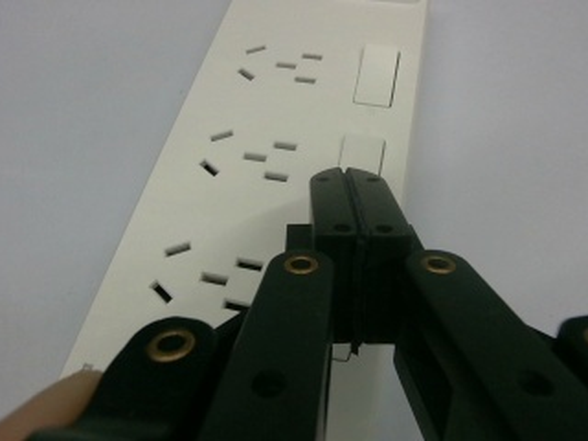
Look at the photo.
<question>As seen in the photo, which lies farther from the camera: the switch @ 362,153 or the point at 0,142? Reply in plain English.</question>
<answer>The point at 0,142 is the farther one.</answer>
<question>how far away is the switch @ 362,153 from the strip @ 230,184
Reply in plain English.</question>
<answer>Straight line: 46 mm.</answer>
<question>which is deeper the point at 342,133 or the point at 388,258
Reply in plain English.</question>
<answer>The farther one is the point at 342,133.</answer>
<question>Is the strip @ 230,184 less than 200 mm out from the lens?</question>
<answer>yes</answer>
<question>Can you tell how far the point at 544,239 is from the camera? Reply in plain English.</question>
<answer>Roughly 138 mm from the viewpoint.</answer>
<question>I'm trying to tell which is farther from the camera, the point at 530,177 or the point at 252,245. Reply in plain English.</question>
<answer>I'd go with the point at 530,177.</answer>
